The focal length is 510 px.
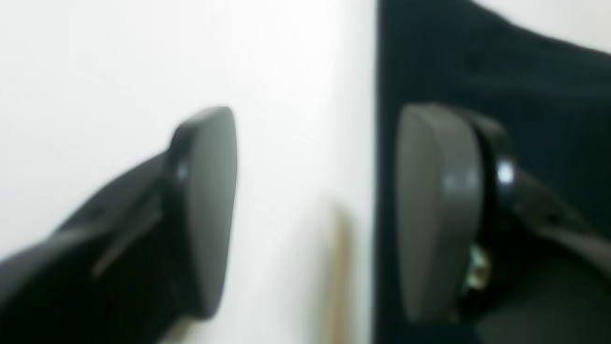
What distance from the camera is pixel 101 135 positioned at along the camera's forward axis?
0.390ft

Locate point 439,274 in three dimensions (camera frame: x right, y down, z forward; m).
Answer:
(0.025, 0.019, 0.091)

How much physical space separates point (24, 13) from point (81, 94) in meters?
0.020

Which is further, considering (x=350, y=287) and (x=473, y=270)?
(x=350, y=287)

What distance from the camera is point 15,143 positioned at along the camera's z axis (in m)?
0.109

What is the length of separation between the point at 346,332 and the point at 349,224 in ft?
0.110

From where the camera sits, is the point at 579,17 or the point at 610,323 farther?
the point at 579,17

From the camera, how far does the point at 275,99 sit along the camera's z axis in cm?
14.3

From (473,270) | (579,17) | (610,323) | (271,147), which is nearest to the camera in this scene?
(610,323)

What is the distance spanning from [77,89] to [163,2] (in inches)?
1.17

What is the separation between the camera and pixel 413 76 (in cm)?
16.2

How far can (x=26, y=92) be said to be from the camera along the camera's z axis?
11.0cm

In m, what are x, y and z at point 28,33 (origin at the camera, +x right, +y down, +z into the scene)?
(-0.059, -0.029, 0.109)

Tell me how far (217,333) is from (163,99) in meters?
0.062

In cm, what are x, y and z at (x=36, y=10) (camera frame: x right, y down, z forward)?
(-5.7, -3.4, 10.9)

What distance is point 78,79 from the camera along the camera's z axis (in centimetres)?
11.5

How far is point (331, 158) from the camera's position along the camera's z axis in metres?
0.155

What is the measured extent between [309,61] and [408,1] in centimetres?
4.3

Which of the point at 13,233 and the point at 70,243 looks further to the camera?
the point at 13,233

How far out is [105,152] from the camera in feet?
0.392

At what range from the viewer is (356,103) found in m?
0.159

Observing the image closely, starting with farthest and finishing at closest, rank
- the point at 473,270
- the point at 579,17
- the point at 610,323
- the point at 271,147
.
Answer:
the point at 579,17, the point at 271,147, the point at 473,270, the point at 610,323
